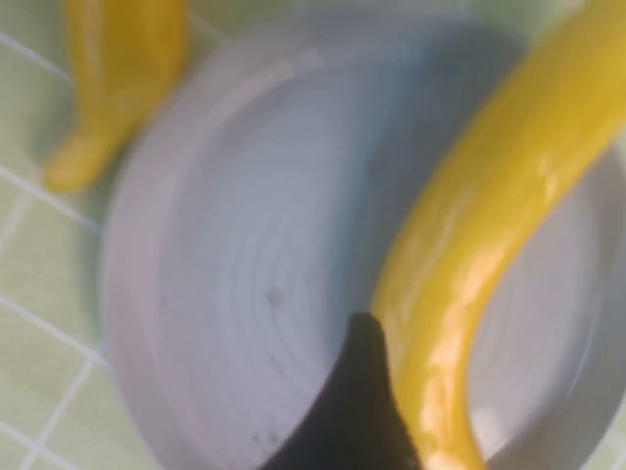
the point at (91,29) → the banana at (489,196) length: 13.7 centimeters
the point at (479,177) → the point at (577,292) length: 9.2 centimeters
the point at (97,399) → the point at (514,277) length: 17.5 centimeters
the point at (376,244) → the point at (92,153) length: 11.2 centimeters
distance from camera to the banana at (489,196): 18.0 centimeters
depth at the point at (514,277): 24.3 centimeters
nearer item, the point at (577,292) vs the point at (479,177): the point at (479,177)
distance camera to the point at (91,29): 19.3 centimeters
